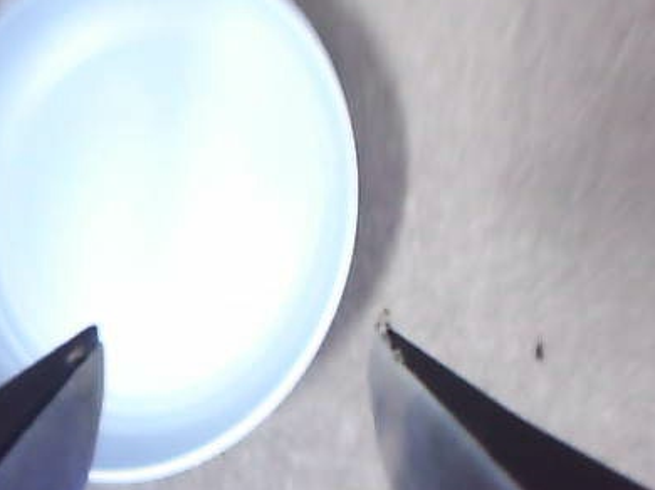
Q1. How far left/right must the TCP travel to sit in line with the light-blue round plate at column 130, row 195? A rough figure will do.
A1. Best guess: 5 cm left.

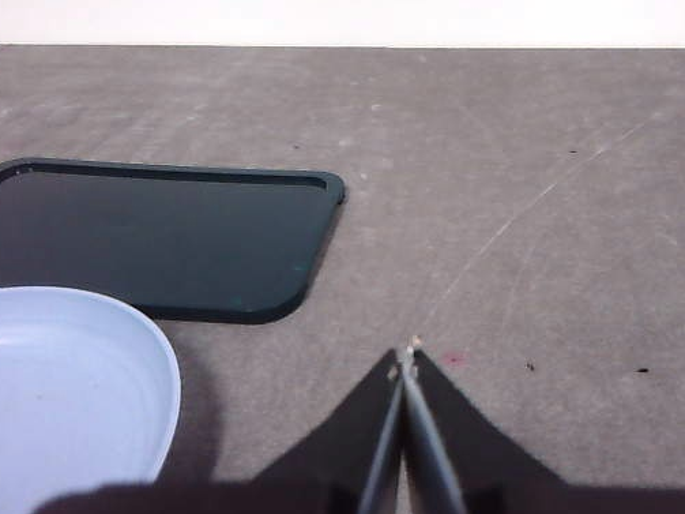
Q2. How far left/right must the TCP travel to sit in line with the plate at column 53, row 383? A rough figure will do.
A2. Best guess: 17 cm left.

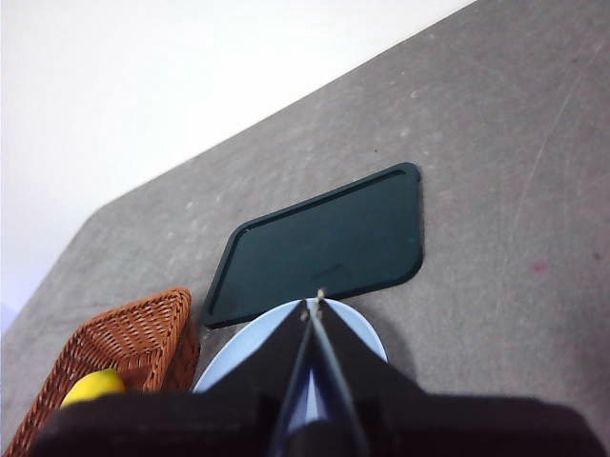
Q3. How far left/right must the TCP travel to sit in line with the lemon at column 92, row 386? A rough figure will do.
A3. Best guess: 22 cm left.

